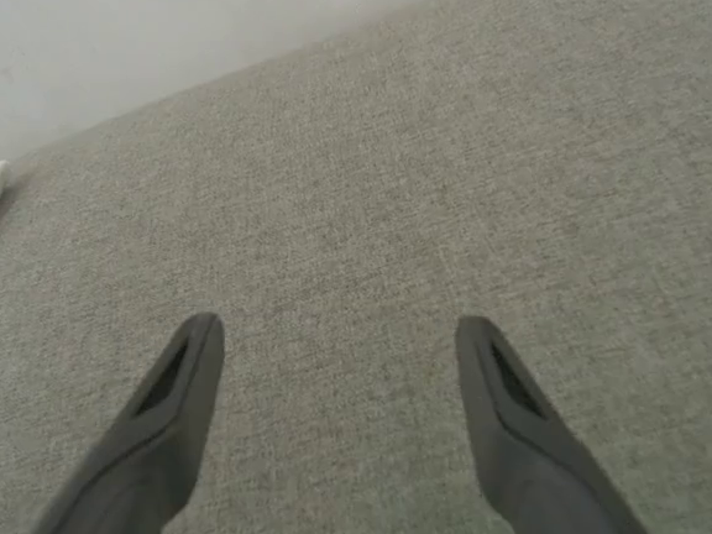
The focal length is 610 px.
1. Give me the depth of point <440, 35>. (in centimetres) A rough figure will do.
~24 centimetres.
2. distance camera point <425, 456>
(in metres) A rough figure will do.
~0.13 metres.
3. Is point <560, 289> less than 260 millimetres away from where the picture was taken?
Yes.
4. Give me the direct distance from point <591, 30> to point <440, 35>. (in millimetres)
~59 millimetres.
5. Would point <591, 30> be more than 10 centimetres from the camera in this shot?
Yes.
